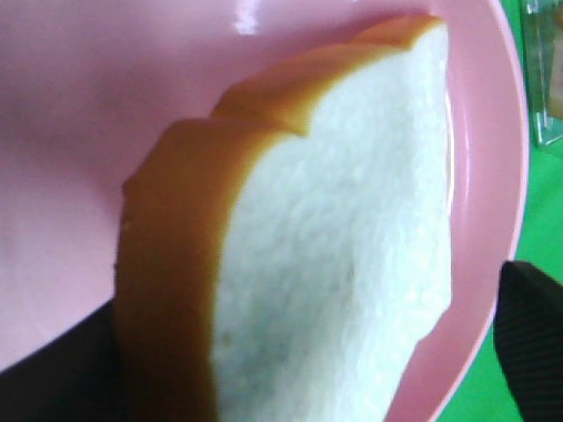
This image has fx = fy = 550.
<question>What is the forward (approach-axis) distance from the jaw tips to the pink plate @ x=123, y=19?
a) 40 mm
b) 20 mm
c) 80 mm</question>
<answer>a) 40 mm</answer>
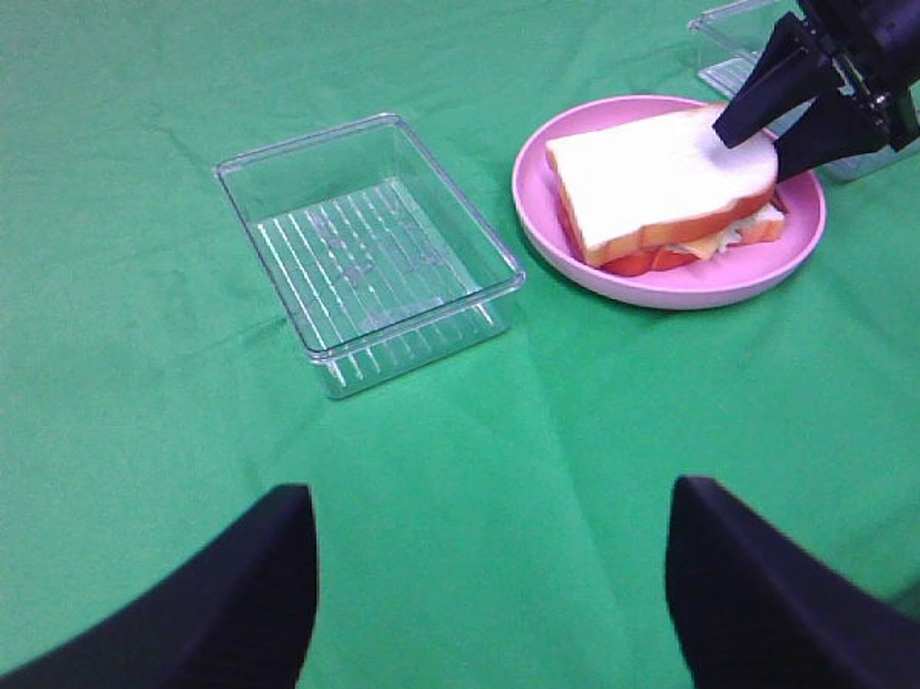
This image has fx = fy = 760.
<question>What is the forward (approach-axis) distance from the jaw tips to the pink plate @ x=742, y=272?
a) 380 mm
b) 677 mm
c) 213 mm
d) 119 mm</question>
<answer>a) 380 mm</answer>
